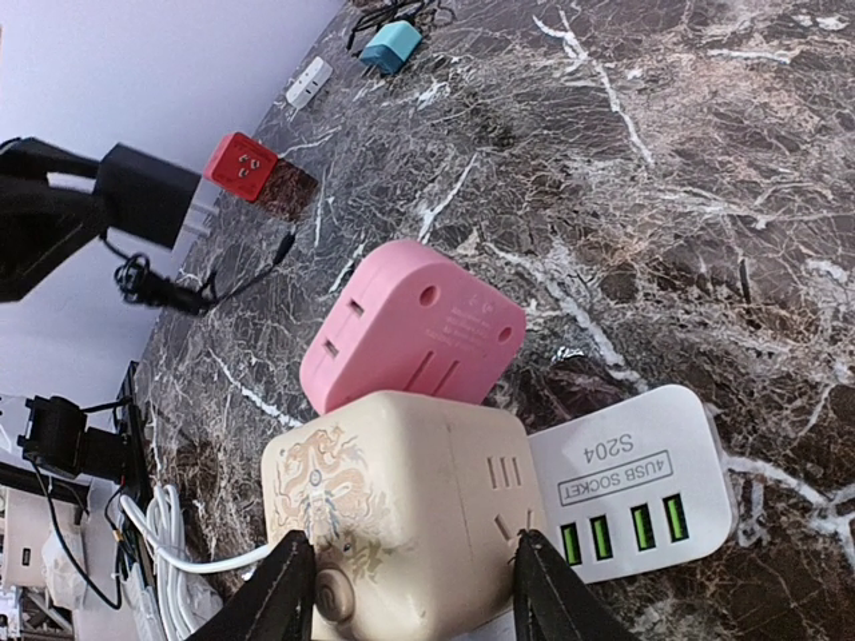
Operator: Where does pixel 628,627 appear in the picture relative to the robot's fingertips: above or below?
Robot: In the picture, pixel 628,627 is below the robot's fingertips.
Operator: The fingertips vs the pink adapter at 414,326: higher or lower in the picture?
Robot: The fingertips are lower in the picture.
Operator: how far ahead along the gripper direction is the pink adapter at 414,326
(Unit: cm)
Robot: Still 4.6 cm.
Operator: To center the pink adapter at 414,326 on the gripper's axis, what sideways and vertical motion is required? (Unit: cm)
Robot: It's 0.1 cm left and 3.4 cm up.
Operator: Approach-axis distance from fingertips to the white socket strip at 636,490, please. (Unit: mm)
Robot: Something like 16 mm.
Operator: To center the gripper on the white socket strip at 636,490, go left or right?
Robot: Right!
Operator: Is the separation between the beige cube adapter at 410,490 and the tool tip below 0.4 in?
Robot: no
